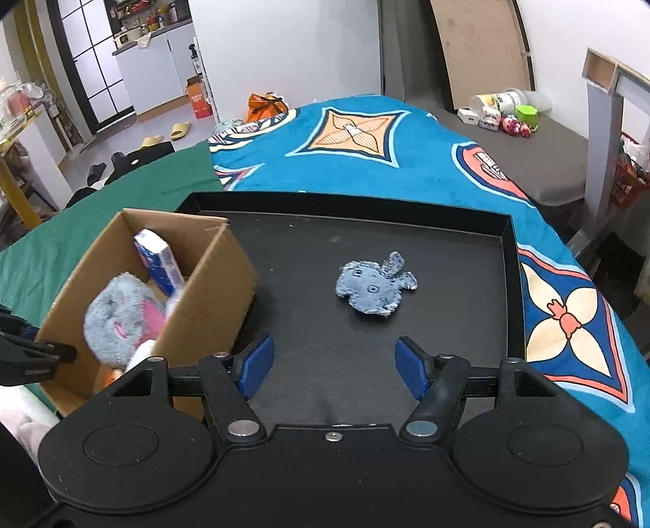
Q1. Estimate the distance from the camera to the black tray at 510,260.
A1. Approximately 26.7 centimetres.

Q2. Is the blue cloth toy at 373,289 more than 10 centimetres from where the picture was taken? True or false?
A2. true

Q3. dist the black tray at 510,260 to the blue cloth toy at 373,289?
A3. Around 14.5 centimetres, point to point.

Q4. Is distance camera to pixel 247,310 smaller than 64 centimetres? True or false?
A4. true

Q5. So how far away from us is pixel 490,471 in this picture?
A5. Depth: 4.0 centimetres.

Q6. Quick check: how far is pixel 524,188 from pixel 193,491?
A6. The distance is about 50.3 centimetres.

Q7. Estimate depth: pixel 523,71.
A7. Its depth is about 60.3 centimetres.

